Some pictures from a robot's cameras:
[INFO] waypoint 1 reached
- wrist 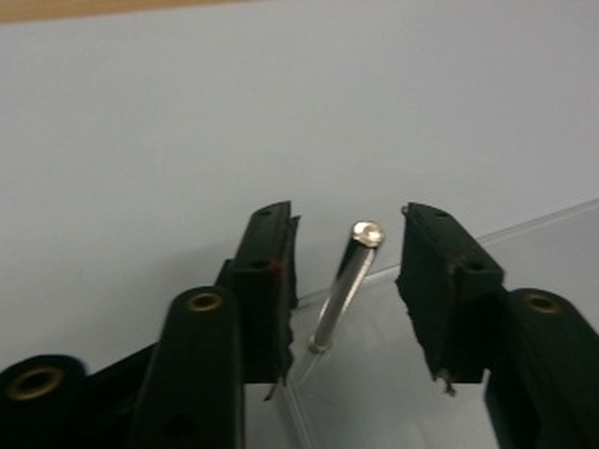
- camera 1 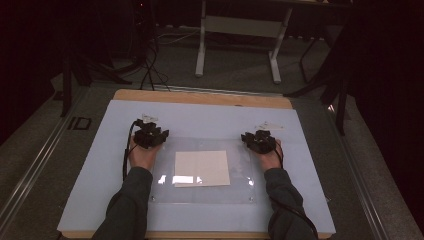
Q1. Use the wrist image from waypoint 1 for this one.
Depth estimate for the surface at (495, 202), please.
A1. 17.1 cm

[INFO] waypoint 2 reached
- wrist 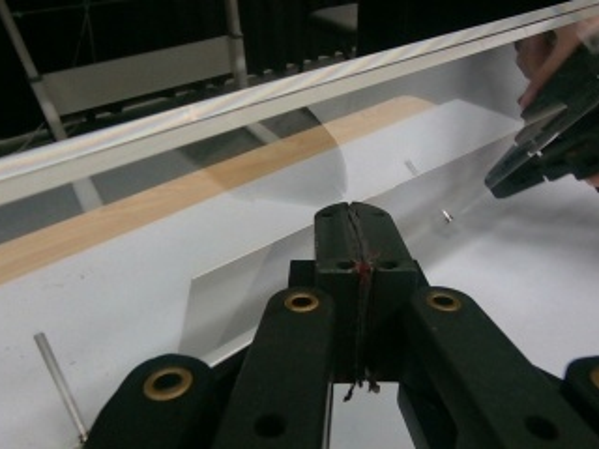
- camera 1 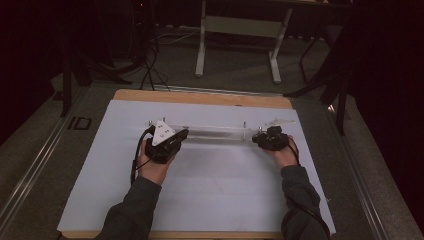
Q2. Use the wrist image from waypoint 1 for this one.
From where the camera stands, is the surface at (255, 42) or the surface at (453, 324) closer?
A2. the surface at (453, 324)

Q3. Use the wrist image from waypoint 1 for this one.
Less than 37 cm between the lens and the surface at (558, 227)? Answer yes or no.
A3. yes

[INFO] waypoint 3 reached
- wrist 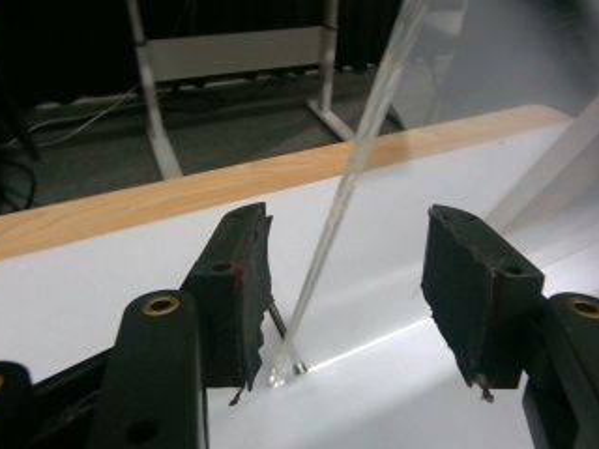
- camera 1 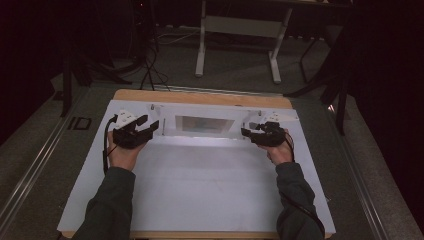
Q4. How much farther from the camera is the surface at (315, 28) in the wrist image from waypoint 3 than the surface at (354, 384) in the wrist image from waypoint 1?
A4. 159.5 cm

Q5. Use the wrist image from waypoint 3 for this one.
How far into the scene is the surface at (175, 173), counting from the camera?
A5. 148.1 cm

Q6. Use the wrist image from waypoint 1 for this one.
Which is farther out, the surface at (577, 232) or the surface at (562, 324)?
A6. the surface at (577, 232)

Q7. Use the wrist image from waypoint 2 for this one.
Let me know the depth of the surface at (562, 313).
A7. 28.9 cm

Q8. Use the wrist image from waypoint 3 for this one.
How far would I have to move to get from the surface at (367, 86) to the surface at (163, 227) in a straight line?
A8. 216.0 cm

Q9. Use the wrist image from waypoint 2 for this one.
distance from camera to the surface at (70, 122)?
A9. 191.3 cm

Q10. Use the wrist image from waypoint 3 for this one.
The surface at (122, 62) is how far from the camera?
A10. 193.1 cm

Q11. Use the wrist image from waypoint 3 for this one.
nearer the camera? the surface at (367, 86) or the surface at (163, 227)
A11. the surface at (163, 227)

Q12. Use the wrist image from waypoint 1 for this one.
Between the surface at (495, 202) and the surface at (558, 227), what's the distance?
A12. 2.8 cm

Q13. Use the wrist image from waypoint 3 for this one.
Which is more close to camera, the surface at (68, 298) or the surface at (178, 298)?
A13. the surface at (178, 298)

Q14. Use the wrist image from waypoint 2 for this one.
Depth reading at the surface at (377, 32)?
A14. 136.0 cm

